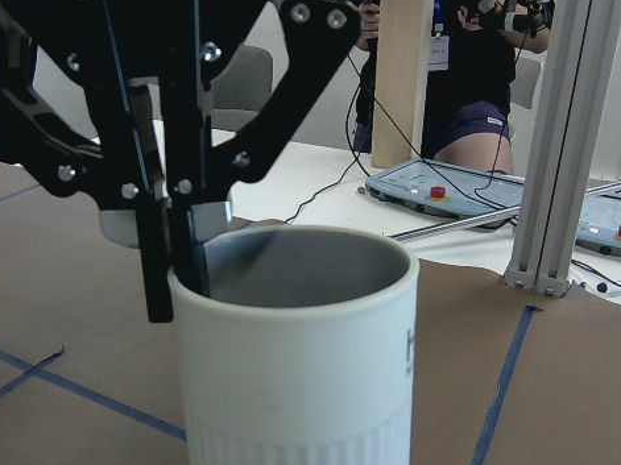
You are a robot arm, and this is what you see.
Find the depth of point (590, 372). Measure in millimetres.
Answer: 594mm
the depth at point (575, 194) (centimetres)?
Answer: 65.2cm
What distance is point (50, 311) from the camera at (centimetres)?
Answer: 66.8cm
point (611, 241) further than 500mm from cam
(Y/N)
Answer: Y
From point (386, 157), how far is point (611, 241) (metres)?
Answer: 0.531m
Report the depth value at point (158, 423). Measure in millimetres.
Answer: 514mm
